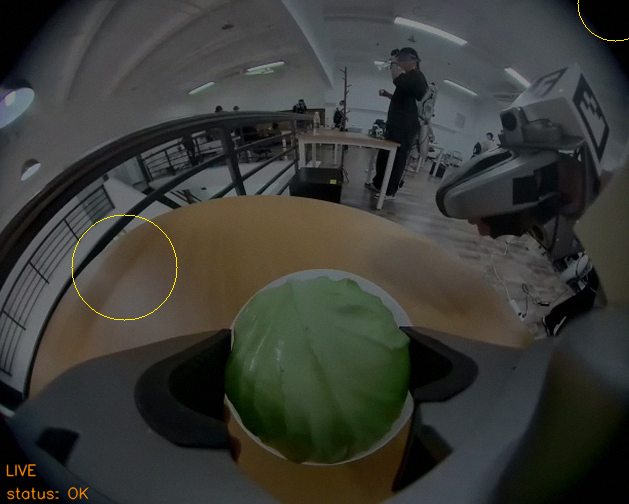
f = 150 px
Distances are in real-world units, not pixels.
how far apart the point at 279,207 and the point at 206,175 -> 443.2 cm.
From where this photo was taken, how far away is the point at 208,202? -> 28.5 cm.
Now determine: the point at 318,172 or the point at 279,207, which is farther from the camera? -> The point at 318,172.
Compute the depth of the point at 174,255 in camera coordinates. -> 17.8 cm.
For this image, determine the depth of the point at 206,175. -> 324.6 cm.
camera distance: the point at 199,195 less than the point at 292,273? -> No.
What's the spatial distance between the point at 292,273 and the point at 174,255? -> 18.2 cm.
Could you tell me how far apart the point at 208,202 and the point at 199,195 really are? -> 474.8 cm.
